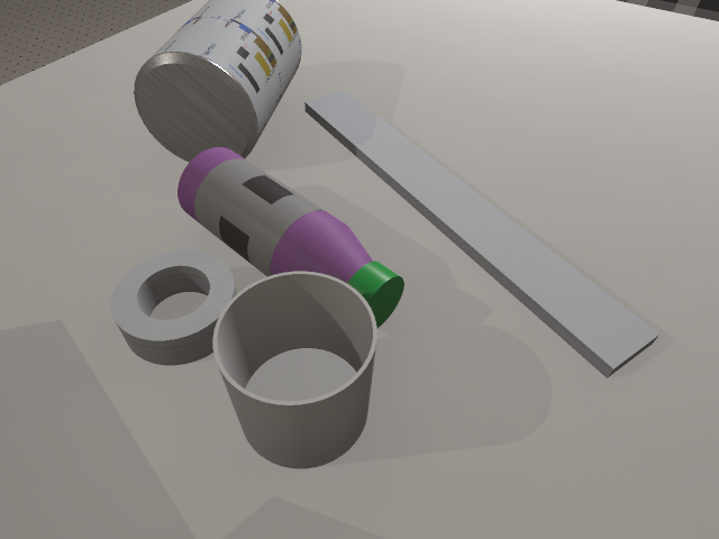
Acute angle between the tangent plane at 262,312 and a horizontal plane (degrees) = 89
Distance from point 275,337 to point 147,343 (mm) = 54
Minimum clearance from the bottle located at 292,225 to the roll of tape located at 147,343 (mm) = 10
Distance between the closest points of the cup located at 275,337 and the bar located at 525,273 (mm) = 91
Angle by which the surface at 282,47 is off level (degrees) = 68
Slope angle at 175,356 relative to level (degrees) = 90
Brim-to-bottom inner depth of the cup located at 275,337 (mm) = 48
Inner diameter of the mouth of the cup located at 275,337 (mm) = 53
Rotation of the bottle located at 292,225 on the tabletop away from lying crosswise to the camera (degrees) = 43
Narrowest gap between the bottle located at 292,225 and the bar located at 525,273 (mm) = 57
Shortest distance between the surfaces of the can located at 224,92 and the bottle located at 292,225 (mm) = 19
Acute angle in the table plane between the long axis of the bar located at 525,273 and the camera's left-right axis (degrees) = 56
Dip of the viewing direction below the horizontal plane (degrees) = 47
